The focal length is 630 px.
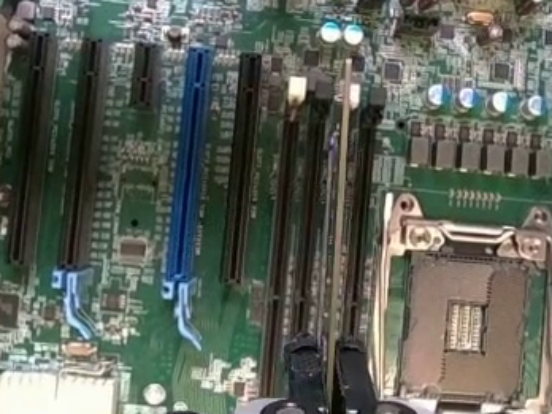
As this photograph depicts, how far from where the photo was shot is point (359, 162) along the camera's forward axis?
24.7 cm

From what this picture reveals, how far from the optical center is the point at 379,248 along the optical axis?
248 mm

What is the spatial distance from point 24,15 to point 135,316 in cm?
12.6

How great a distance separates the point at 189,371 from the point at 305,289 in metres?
0.055

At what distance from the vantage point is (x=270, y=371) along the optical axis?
0.804ft

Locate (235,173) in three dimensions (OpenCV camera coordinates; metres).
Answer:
(-0.016, -0.013, 0.243)

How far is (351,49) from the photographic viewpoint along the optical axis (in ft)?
0.822

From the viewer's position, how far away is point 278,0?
25.1cm

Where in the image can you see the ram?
(337,216)

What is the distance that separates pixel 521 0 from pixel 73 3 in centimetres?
18.2

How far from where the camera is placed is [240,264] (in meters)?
0.237

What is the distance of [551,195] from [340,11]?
115 mm

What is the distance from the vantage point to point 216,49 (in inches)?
9.80

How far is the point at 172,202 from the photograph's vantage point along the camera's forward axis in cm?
23.8

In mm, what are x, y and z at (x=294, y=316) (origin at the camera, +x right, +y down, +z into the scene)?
(7, 43, 245)

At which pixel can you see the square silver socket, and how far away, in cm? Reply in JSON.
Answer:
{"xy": [467, 310], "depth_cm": 25.1}
